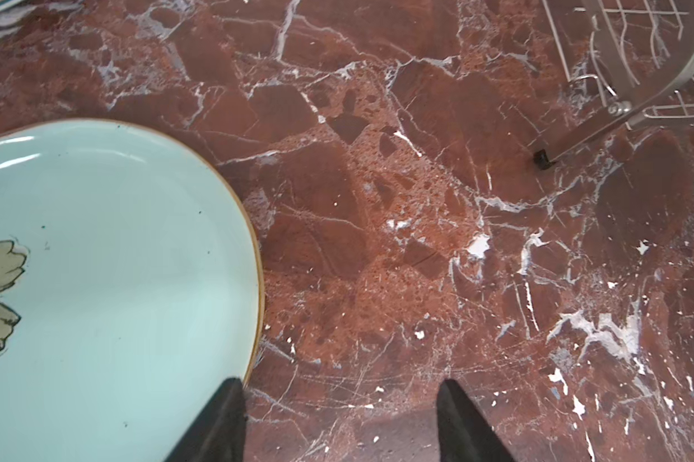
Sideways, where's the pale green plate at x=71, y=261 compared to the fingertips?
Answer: Close to 0.154 meters left.
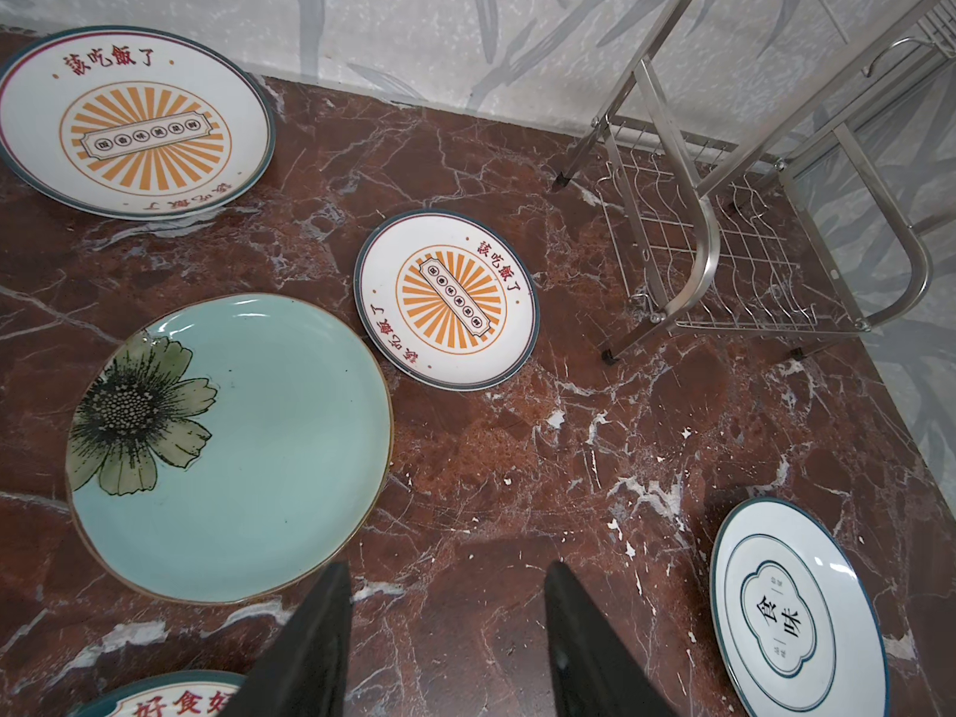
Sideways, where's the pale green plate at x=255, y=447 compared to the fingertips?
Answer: Close to 0.142 meters left.
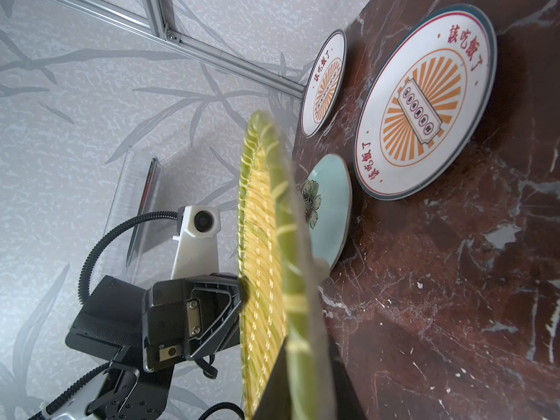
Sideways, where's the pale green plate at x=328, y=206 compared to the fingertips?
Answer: Close to 0.033 meters right.
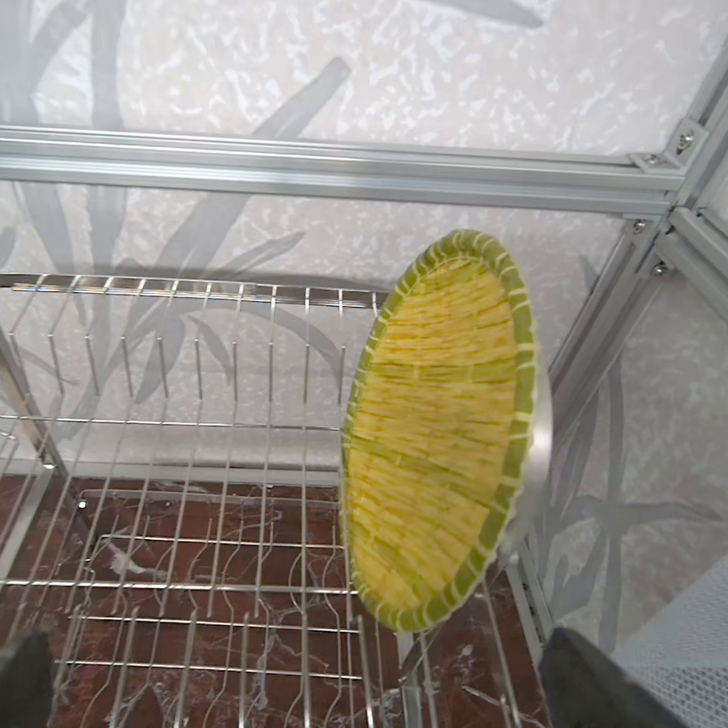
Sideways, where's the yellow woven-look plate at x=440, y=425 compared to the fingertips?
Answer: Close to 0.071 meters right.
